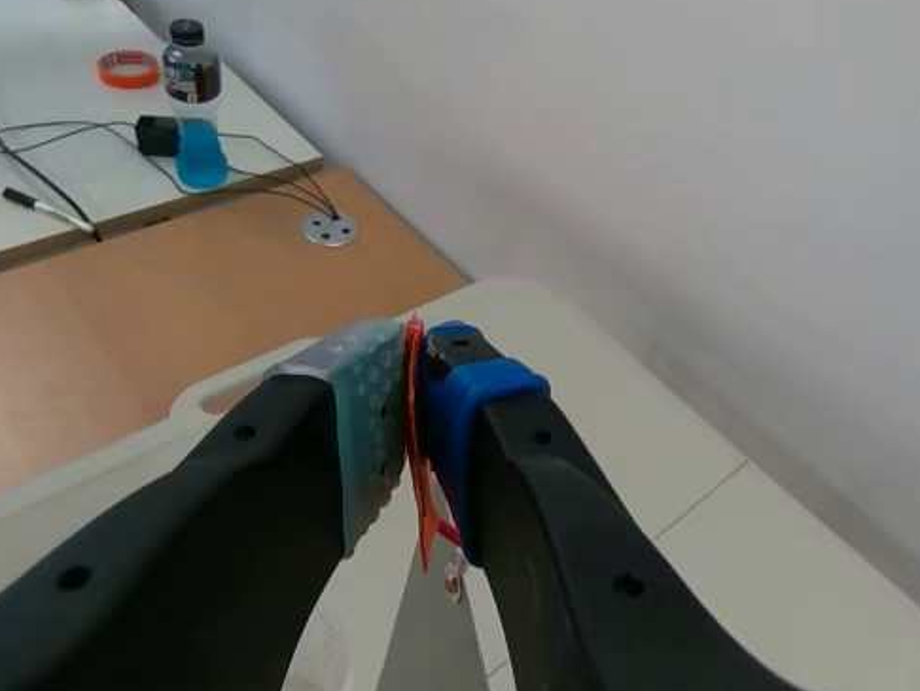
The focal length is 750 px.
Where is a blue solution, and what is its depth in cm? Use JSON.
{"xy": [199, 154], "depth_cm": 100.6}
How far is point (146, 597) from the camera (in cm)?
6.4
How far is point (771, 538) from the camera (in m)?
0.534
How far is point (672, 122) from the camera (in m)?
0.668
